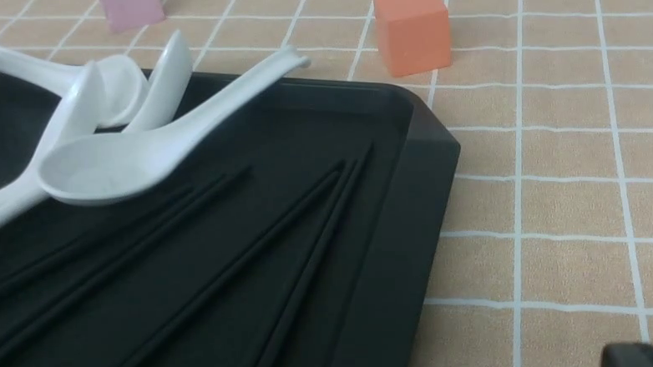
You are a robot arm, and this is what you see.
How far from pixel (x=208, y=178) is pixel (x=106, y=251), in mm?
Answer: Around 62 mm
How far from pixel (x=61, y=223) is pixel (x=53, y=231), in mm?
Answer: Around 6 mm
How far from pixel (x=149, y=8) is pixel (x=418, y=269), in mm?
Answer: Around 333 mm
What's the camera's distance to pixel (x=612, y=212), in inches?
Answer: Around 13.1 in
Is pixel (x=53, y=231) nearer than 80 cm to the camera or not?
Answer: Yes
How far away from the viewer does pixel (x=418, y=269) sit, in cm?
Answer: Around 29.3 cm
